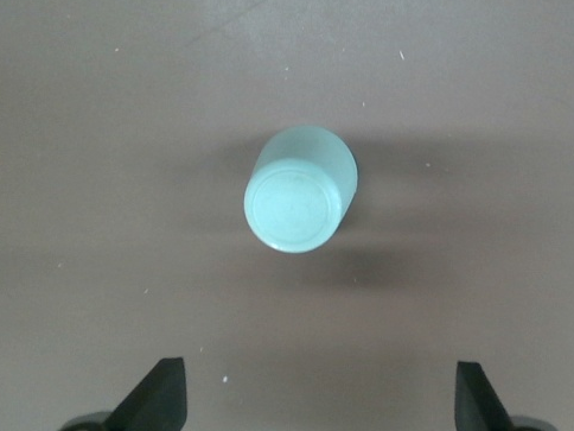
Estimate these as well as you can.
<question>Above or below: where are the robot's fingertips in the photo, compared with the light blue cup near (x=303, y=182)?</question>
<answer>Below.</answer>
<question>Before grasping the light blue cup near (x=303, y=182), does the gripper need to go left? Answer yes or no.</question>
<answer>Yes.</answer>
